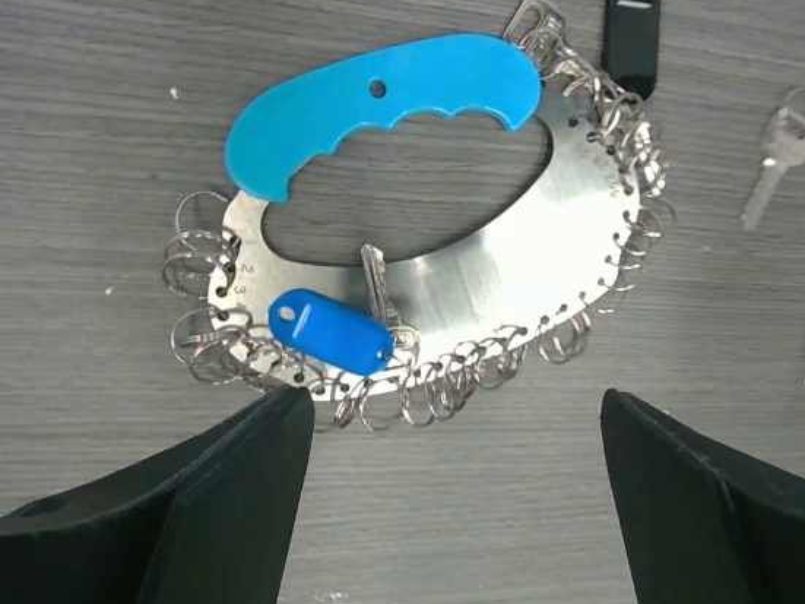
Query: After rotating the image 180 degrees, is the silver key at (x=791, y=133) on the left or right of the black tag at (x=634, y=2)?
Result: left
Query: To push the black tag at (x=634, y=2) away from the light-blue grip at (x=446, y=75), which side of the black tag at (x=634, y=2) does my hand go on, left or right, from the camera's view?
Result: left
Query: Pushing the silver key at (x=791, y=133) rightward: does that bring it nearer the image centre?
Result: no
